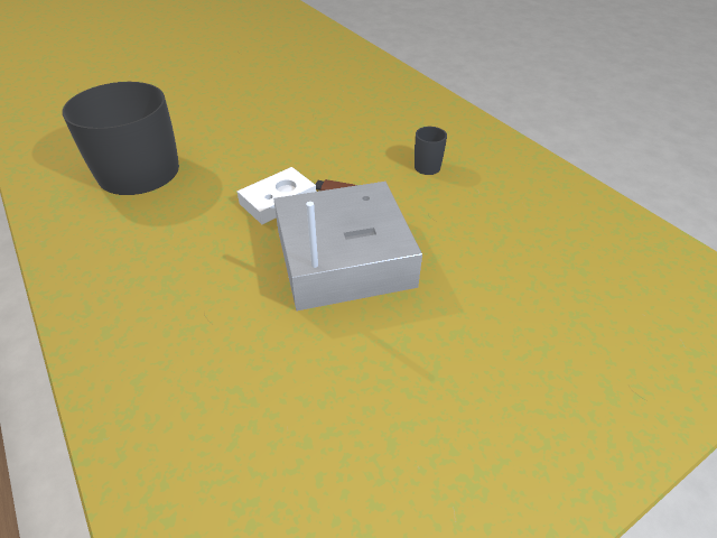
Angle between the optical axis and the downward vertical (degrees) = 45
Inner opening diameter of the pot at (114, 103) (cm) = 10
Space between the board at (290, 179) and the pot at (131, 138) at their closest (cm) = 9
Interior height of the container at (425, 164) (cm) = 4
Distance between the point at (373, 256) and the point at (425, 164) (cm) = 19
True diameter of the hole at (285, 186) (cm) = 2
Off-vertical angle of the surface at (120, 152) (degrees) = 2
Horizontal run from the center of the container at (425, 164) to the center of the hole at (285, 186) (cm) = 17
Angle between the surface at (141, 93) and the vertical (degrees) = 1
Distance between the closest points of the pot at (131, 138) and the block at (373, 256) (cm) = 15
